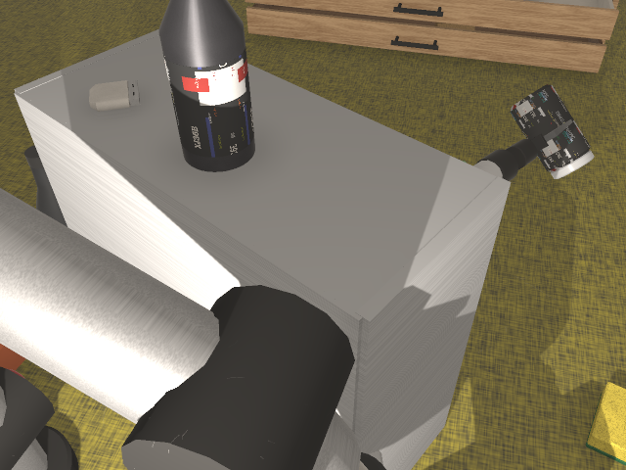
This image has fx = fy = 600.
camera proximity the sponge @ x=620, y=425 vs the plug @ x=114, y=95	the plug
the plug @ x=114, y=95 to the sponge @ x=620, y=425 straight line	676 millimeters
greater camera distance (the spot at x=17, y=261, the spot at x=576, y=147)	the spot at x=576, y=147
